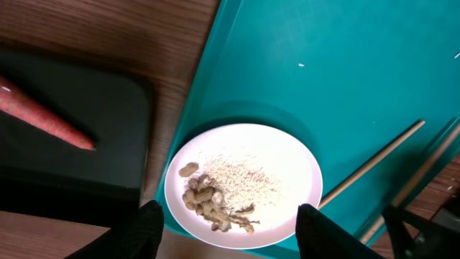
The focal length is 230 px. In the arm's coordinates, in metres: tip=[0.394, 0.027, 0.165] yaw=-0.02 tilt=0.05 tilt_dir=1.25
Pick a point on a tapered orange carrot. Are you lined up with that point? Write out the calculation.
Tapered orange carrot: at (18, 104)
Going straight down, the gripper lands at: (227, 99)
Error right in the image ≈ -0.207 m
Error up in the image ≈ 0.000 m
Image right, in the arm's axes = (cos(yaw), sin(yaw)) = (cos(-0.02), sin(-0.02)) = (1.000, -0.020)
Image up, in the arm's axes = (-sin(yaw), cos(yaw)) = (0.020, 1.000)
Move = error right · image right + error up · image up = -0.207 · (1.000, -0.020) + 0.000 · (0.020, 1.000) = (-0.207, 0.004) m
New position = tip + move = (0.394, 0.027) + (-0.207, 0.004) = (0.187, 0.031) m
Distance to move = √((-0.207)² + 0.004²) = 0.207 m
Lined up (within 0.02 m)? 0.207 ≥ 0.02, so no
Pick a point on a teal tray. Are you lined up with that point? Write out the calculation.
Teal tray: at (331, 70)
Going straight down, the gripper lands at: (227, 99)
Error right in the image ≈ 0.104 m
Error up in the image ≈ 0.030 m
Image right, in the arm's axes = (cos(yaw), sin(yaw)) = (cos(-0.02), sin(-0.02)) = (1.000, -0.020)
Image up, in the arm's axes = (-sin(yaw), cos(yaw)) = (0.020, 1.000)
Move = error right · image right + error up · image up = 0.104 · (1.000, -0.020) + 0.030 · (0.020, 1.000) = (0.105, 0.028) m
New position = tip + move = (0.394, 0.027) + (0.105, 0.028) = (0.499, 0.055) m
Distance to move = √(0.105² + 0.028²) = 0.109 m
Lined up (within 0.02 m)? 0.109 ≥ 0.02, so no
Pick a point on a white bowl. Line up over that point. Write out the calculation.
White bowl: at (235, 141)
Going straight down, the gripper lands at: (227, 99)
Error right in the image ≈ 0.009 m
Error up in the image ≈ -0.048 m
Image right, in the arm's axes = (cos(yaw), sin(yaw)) = (cos(-0.02), sin(-0.02)) = (1.000, -0.020)
Image up, in the arm's axes = (-sin(yaw), cos(yaw)) = (0.020, 1.000)
Move = error right · image right + error up · image up = 0.009 · (1.000, -0.020) + (-0.048) · (0.020, 1.000) = (0.008, -0.048) m
New position = tip + move = (0.394, 0.027) + (0.008, -0.048) = (0.402, -0.021) m
Distance to move = √(0.008² + (-0.048)²) = 0.049 m
Already lined up (within 0.02 m)? 0.049 ≥ 0.02, so no
